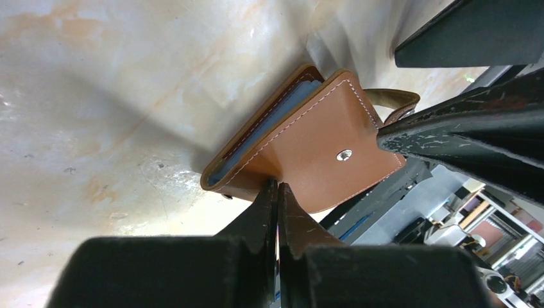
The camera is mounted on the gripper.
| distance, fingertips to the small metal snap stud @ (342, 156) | 4.0 centimetres |
